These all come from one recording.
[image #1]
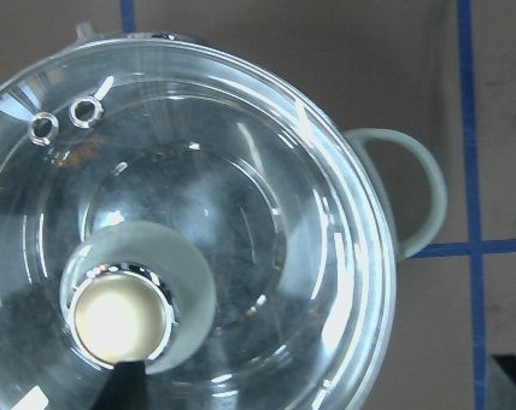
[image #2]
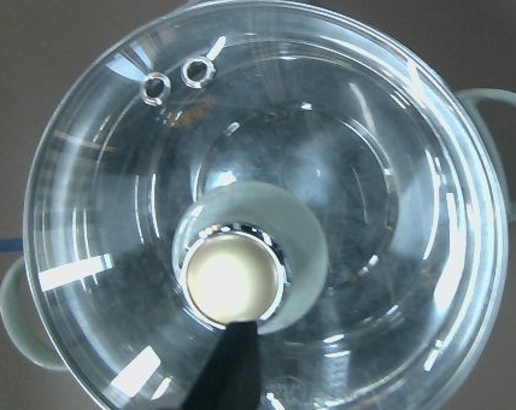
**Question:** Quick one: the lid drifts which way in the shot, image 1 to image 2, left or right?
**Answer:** Right.

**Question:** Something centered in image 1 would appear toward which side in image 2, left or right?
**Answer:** Right.

